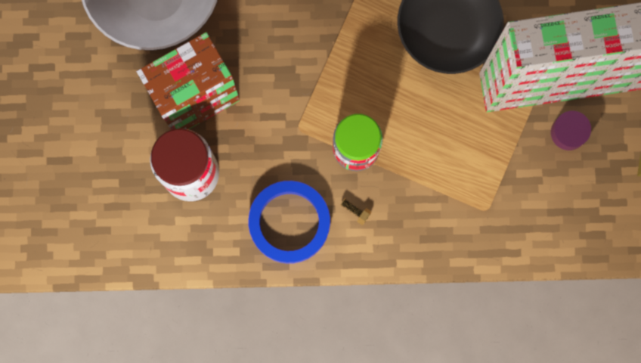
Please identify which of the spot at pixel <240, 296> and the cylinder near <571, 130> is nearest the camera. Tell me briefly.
The cylinder near <571, 130>, by the look of it.

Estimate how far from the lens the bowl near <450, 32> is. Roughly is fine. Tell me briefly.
Roughly 1.8 m from the viewpoint.

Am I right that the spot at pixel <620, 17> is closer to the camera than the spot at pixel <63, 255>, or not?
Yes.

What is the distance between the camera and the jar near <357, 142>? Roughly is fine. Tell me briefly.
The jar near <357, 142> sits about 1.6 m away.

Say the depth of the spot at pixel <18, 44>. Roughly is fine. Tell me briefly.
1.8 m from the camera.

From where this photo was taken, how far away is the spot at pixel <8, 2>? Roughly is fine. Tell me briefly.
It's 1.8 m away.

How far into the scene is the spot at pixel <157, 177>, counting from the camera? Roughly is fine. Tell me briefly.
It's about 1.6 m away.

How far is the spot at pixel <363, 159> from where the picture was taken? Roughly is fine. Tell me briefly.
Looks like 1.7 m.

